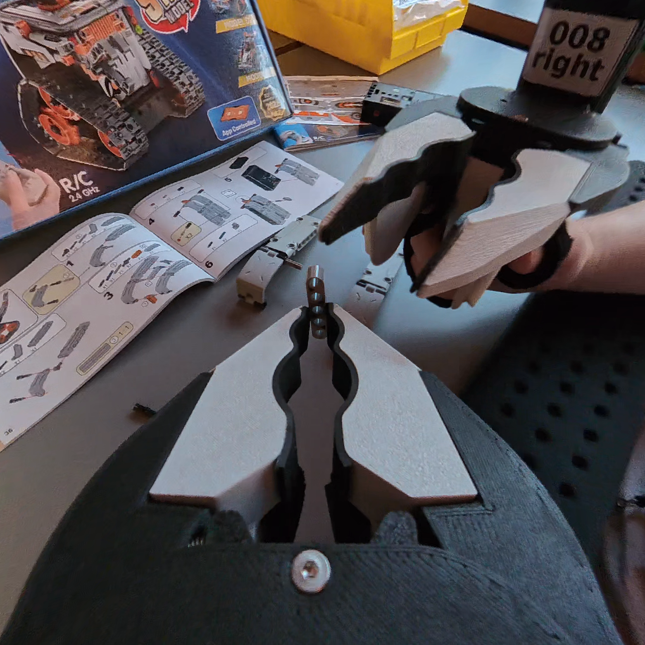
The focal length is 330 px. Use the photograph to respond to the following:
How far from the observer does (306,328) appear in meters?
0.131

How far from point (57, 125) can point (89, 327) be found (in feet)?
0.529

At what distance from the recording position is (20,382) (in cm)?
22.5

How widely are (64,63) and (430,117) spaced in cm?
28.5

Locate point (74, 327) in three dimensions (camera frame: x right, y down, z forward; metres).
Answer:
(-0.184, 0.005, 0.247)

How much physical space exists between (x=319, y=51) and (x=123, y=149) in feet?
1.409

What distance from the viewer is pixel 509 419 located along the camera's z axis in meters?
0.209

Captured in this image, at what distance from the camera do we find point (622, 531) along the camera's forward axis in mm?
202

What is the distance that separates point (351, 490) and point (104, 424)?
21.0cm

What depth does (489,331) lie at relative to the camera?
272 mm

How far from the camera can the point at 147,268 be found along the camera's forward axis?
26.7 cm

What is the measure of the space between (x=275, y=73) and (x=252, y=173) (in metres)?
0.101

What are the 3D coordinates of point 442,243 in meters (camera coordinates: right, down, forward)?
(0.037, -0.023, 0.103)

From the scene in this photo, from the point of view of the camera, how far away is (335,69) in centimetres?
53.2

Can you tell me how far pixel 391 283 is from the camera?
296mm

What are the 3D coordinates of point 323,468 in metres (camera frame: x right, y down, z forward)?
(0.001, 0.094, 0.206)

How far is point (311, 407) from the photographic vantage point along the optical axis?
0.229 m
